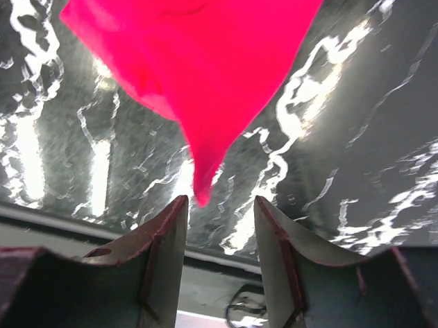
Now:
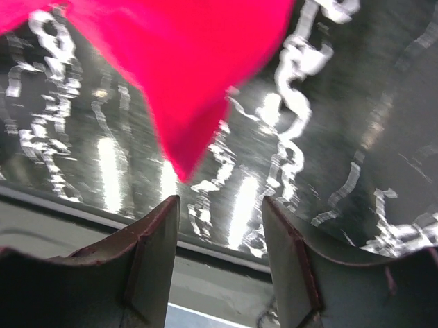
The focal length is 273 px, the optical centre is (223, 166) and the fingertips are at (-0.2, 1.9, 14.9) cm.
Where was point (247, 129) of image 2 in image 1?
[241, 145]
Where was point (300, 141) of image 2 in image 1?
[286, 157]
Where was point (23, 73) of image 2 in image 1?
out of view
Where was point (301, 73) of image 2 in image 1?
[296, 100]
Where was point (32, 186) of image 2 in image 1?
out of view
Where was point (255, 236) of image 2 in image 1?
[228, 237]
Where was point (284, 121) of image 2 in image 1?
[275, 140]
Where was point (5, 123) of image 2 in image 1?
out of view
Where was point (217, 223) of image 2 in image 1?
[195, 226]
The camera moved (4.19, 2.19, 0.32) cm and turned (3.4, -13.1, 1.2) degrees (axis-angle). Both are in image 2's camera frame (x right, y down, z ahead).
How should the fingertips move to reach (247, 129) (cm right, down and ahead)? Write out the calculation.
Match in image 1: (241, 145)
Lens distortion: small
With the camera's turn undone = (241, 145) rotated by (-3.4, 13.1, -1.2) degrees = (305, 160)
Parallax in x = 305 - 247 = 58 px
Pixels from centre = 305 - 223 = 82 px
Depth = (focal length * move right - pixels from centre * move ahead) / parallax = (273 * 4.19 - 82 * 0.32) / 58 = (1143.87 - 26.24) / 58 = 1117.63 / 58 = 19.3 cm
Right of the camera = (x - centre x) * depth / focal length = (247 - 223) * 19.3 / 273 = 1.7 cm
Down from the camera = (y - centre y) * depth / focal length = (129 - 166) * 19.3 / 273 = -2.6 cm
From the fingertips = (right, down, depth) - fingertips = (1.7, -2.6, 19.3) - (-0.2, 1.9, 14.9) = (1.9, -4.5, 4.4) cm
Between the fingers? no
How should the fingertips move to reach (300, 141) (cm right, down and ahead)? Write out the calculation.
Match in image 1: (286, 157)
Lens distortion: small
With the camera's turn undone = (286, 157) rotated by (-3.4, 13.1, -1.2) degrees = (357, 171)
Parallax in x = 357 - 300 = 57 px
Pixels from centre = 357 - 223 = 134 px
Depth = (focal length * move right - pixels from centre * move ahead) / parallax = (273 * 4.19 - 134 * 0.32) / 57 = (1143.87 - 42.88) / 57 = 1100.99 / 57 = 19.3 cm
Right of the camera = (x - centre x) * depth / focal length = (300 - 223) * 19.3 / 273 = 5.4 cm
Down from the camera = (y - centre y) * depth / focal length = (141 - 166) * 19.3 / 273 = -1.8 cm
From the fingertips = (right, down, depth) - fingertips = (5.4, -1.8, 19.3) - (-0.2, 1.9, 14.9) = (5.6, -3.7, 4.4) cm
Between the fingers? no
